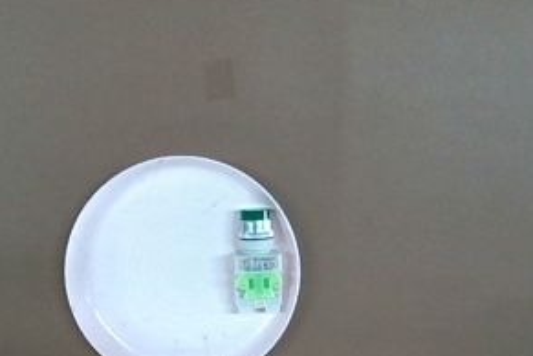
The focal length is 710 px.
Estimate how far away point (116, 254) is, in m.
0.569
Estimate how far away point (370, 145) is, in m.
0.564
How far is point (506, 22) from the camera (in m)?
0.554
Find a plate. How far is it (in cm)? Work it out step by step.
Pixel: (151, 243)
Opposite edges: (65, 271), (299, 271)
Span in the image = 299 − 65 = 234 px
True span ≈ 18.6 cm
Depth = focal length × true span / span in the image = 710 × 18.6 / 234 = 56.4 cm
